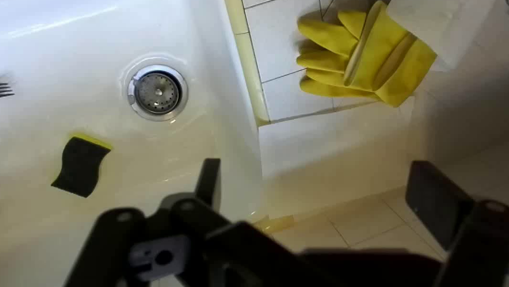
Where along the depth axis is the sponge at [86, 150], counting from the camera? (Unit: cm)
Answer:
Looks like 65.3 centimetres.
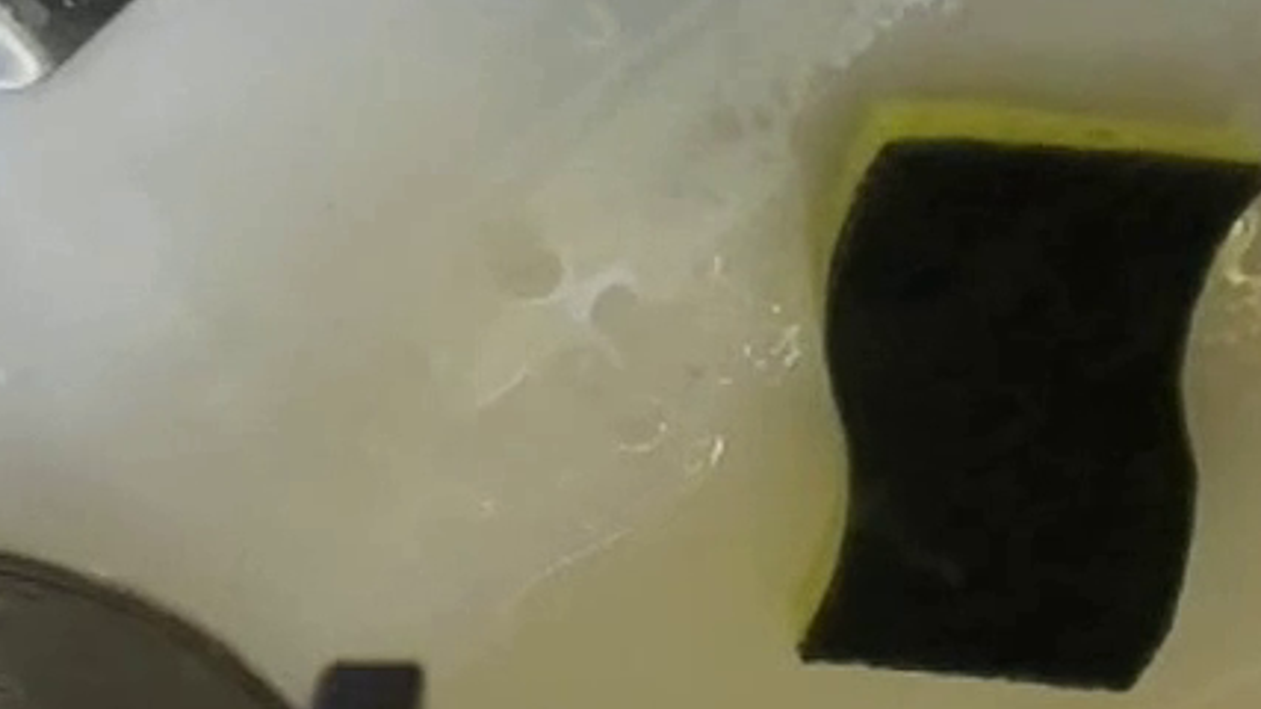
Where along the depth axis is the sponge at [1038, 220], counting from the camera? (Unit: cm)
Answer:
Looks like 38.4 centimetres.
